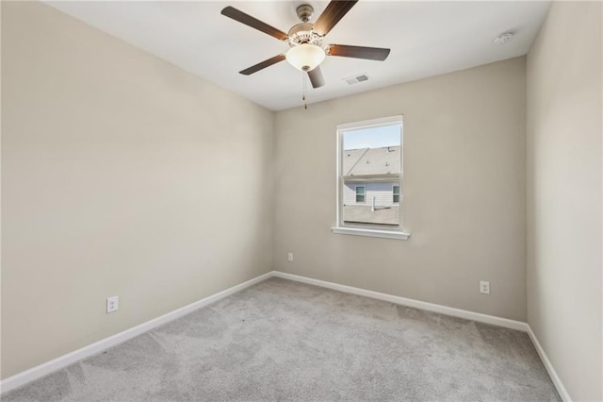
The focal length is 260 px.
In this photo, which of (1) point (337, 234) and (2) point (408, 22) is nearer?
(2) point (408, 22)

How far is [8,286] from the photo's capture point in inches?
68.2

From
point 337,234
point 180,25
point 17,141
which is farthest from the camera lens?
point 337,234

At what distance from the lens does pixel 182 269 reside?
2.86m

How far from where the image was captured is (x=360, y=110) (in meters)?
3.43

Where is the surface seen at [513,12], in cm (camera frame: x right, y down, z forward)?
(159, -140, 192)

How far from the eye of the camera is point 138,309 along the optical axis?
96.8 inches

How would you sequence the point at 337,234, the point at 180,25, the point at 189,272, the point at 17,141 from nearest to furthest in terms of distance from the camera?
the point at 17,141, the point at 180,25, the point at 189,272, the point at 337,234

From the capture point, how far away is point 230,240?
3463mm

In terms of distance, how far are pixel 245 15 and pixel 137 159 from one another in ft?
5.48

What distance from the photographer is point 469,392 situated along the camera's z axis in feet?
5.65

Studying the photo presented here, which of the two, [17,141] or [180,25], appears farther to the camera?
[180,25]

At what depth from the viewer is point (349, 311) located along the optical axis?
2.93m

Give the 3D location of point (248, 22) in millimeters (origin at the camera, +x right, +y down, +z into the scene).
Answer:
(-332, -1115, 1604)

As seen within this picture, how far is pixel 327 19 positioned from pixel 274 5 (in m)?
0.52

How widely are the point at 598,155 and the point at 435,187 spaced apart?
168cm

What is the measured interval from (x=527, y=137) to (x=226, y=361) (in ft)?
11.0

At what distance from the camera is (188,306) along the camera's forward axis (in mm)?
2896

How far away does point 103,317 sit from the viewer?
2.21 metres

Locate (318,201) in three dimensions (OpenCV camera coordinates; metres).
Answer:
(0.26, 0.01, 3.81)

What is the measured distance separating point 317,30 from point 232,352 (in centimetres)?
253

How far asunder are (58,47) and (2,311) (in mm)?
1911
